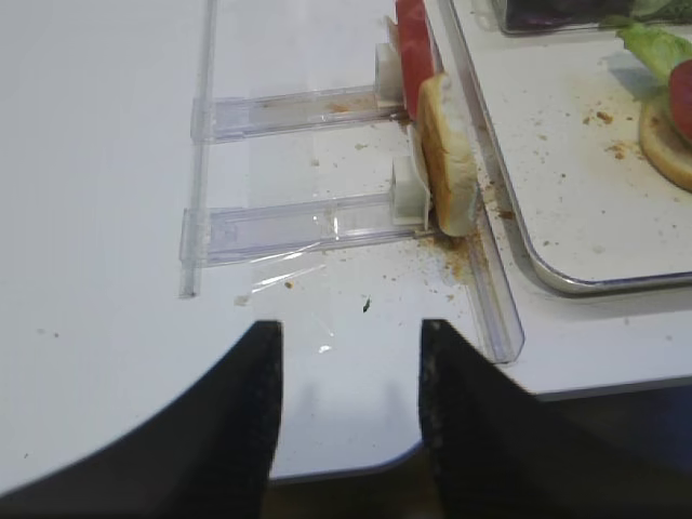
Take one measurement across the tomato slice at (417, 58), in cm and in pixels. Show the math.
Actual span ≈ 1.9 cm
Edges: (401, 60), (432, 57)
Apparent span = √((432 - 401)² + (60 - 57)²) = 31 px
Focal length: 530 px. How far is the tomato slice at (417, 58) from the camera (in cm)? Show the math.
Distance from the camera = focal length · actual span / apparent span = 530 · 1.9 / 31 = 32.5 cm
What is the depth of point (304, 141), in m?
0.373
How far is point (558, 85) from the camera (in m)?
0.383
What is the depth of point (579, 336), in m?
0.284
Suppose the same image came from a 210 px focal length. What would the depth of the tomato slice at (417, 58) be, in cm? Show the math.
Distance from the camera = focal length · actual span / apparent span = 210 · 1.9 / 31 = 12.9 cm
